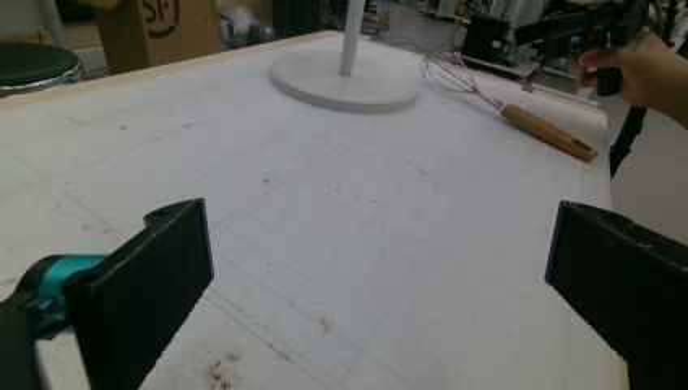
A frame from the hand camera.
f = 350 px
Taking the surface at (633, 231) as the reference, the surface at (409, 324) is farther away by 12.9 centimeters.
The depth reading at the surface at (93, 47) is 213.0 centimeters.
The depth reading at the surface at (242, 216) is 25.1 centimeters.
